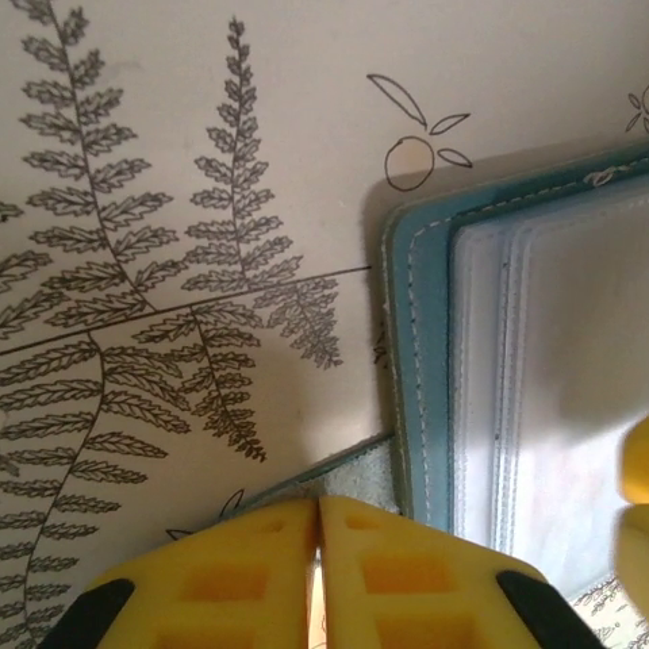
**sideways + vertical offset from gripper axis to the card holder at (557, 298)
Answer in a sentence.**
Shift it 3.9 cm right and 3.9 cm up.

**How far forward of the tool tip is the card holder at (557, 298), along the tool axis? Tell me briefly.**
Around 1.0 cm forward.

